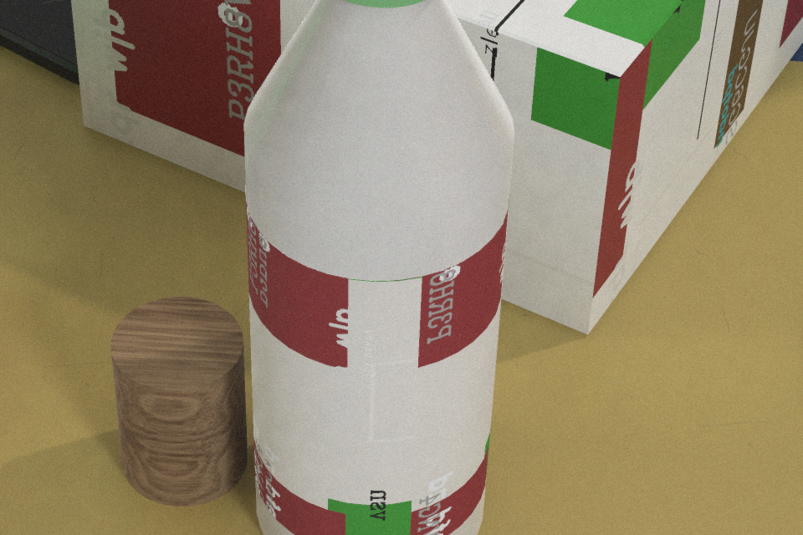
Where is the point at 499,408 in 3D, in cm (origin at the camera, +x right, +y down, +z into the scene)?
(2.9, 4.1, 60.5)

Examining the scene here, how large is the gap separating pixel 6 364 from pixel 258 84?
11.4 cm

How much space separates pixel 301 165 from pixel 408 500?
0.357 feet

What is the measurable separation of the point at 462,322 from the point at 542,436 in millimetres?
110

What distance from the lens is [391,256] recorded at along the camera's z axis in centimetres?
47.2

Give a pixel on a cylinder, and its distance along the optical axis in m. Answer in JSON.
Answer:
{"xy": [181, 399], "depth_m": 0.546}

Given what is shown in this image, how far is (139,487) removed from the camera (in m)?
0.576

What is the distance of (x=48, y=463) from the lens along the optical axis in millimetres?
585

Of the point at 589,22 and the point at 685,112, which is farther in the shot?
the point at 685,112

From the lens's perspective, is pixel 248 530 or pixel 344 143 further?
pixel 248 530

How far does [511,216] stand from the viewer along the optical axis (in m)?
0.613

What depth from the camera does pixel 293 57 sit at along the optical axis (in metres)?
0.467

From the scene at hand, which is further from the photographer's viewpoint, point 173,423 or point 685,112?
point 685,112

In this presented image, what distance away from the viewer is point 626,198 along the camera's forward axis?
61.0 cm

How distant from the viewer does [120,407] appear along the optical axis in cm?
56.1

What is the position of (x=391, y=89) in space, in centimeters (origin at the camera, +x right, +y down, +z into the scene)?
(-0.2, -3.9, 45.5)

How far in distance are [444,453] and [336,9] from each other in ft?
0.423

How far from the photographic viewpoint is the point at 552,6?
58.1 centimetres
